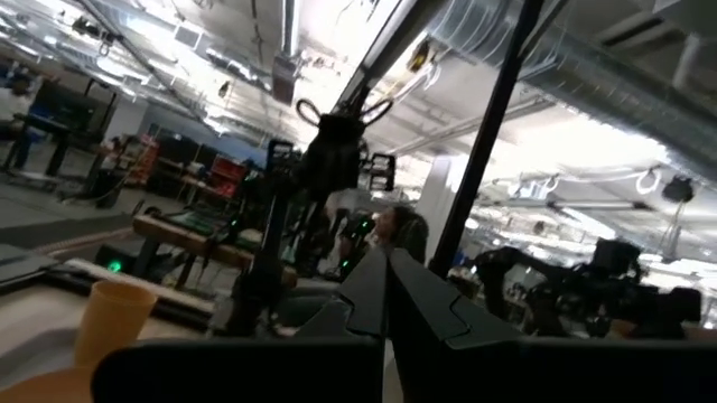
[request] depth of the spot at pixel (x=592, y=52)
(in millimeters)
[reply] 2544
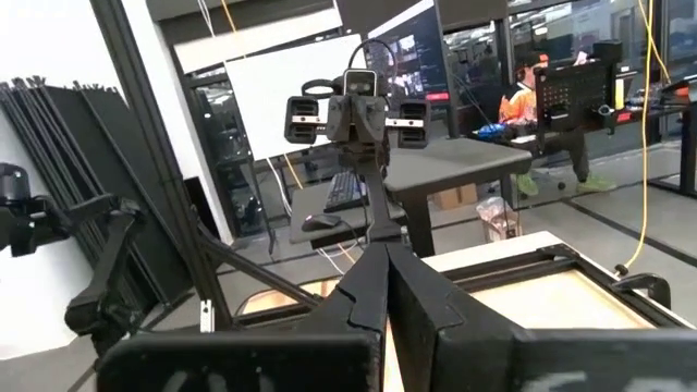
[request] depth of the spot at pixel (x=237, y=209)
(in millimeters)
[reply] 3770
